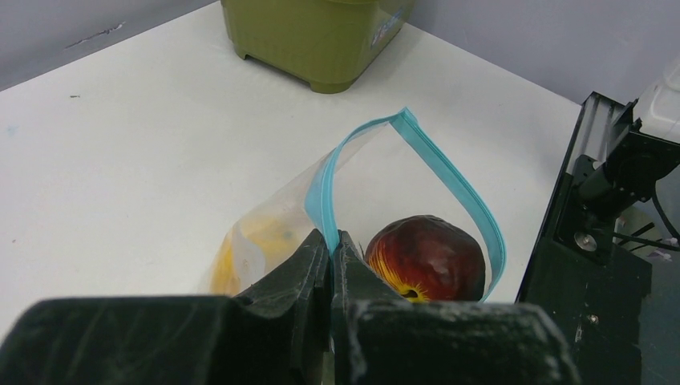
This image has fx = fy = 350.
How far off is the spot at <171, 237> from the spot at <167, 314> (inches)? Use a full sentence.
Going straight from the spot at <167, 314> to the spot at <171, 237> covers 15.4 inches.
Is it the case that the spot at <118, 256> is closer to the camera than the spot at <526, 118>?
Yes.
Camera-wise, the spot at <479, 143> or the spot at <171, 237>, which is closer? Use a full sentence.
The spot at <479, 143> and the spot at <171, 237> differ in depth, and the closer of them is the spot at <171, 237>.
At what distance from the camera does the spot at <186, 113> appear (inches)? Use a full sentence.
The range from the camera to the spot at <186, 113> is 19.5 inches.
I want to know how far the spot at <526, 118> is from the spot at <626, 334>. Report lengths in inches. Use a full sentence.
As the crow flies, the spot at <526, 118> to the spot at <626, 334> is 14.5 inches.
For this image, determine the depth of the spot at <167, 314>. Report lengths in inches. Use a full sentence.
Relative to the camera, the spot at <167, 314> sits at a depth of 1.3 inches.
